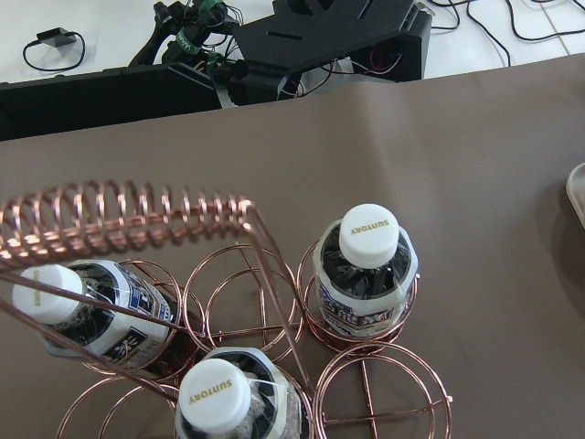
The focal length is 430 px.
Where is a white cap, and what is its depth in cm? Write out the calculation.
Pixel: (368, 230)
Edge pixels: (369, 204), (369, 268)
Span in pixels = 268 - 204 = 64 px
Physical span: about 3.4 cm
Depth = focal length * physical span / span in pixels = 430 * 3.4 / 64 = 22.8 cm
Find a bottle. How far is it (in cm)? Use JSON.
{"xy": [364, 256], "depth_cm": 22.0}
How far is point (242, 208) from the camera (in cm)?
11.6
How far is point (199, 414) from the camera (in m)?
0.190
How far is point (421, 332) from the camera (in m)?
0.402
